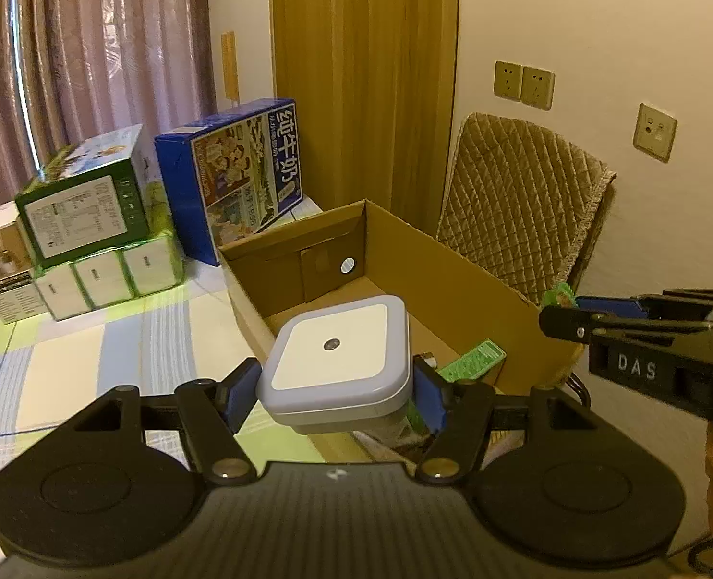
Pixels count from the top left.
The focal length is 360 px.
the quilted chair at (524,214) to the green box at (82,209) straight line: 842 millimetres
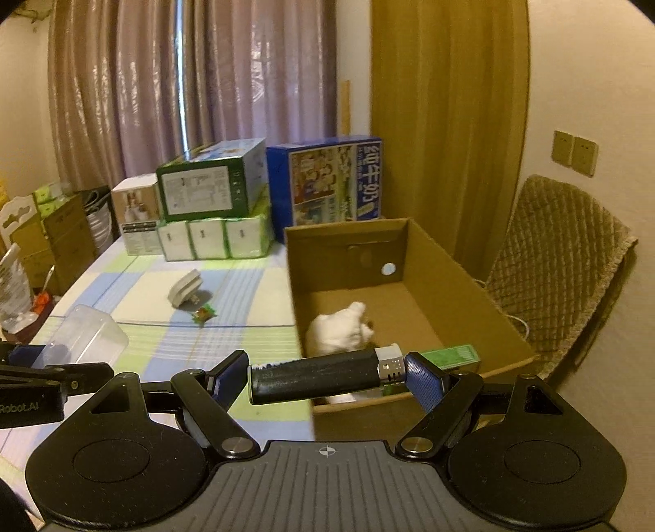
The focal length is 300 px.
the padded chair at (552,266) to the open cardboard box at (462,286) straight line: 480 millimetres
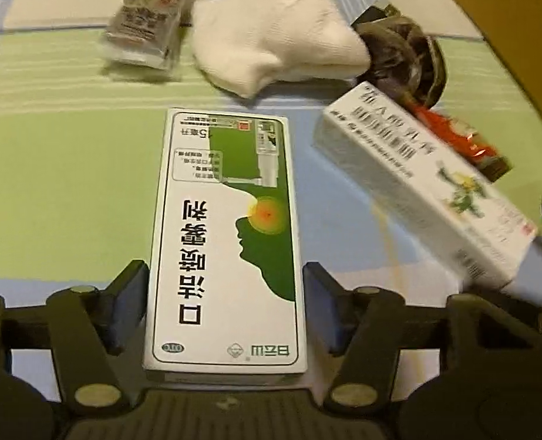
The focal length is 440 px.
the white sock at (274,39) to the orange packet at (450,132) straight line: 105 millimetres
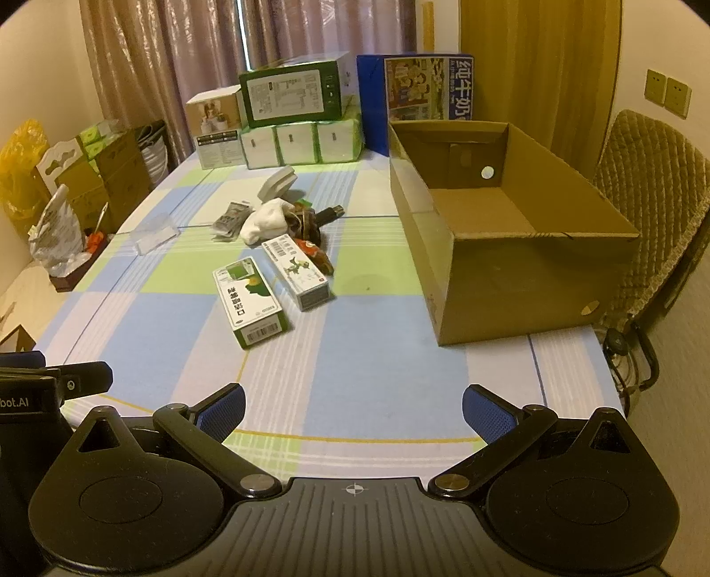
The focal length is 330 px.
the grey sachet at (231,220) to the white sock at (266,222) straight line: 95 millimetres
